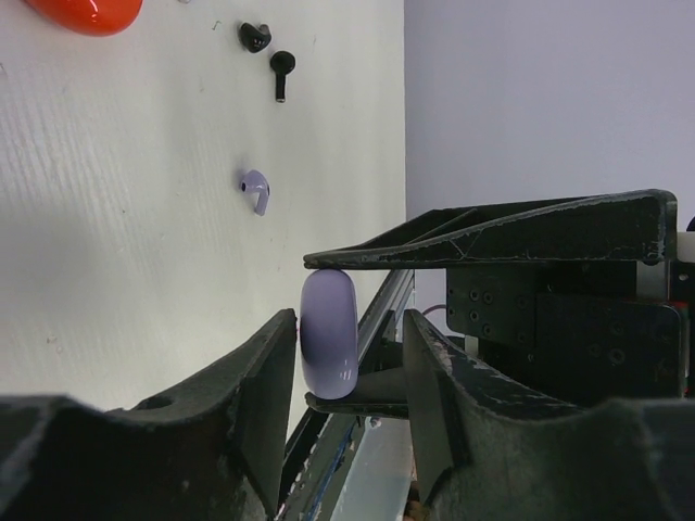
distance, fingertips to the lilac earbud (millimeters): 142
